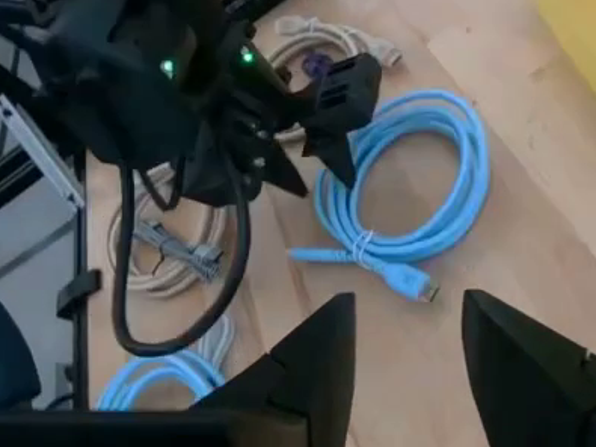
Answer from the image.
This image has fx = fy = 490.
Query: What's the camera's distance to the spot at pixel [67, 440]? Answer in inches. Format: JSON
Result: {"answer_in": 1.5}
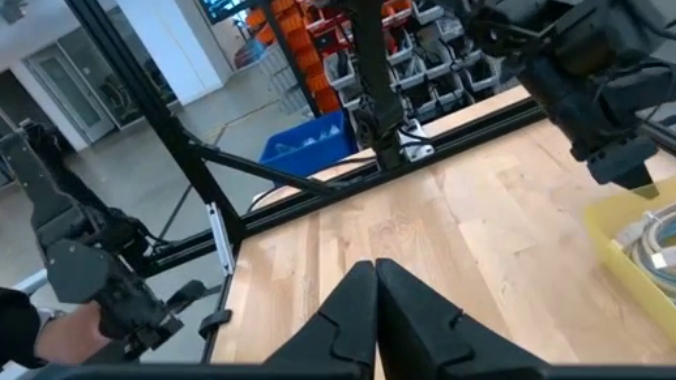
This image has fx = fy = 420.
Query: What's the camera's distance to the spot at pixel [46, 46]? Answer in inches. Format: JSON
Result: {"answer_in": 218.1}
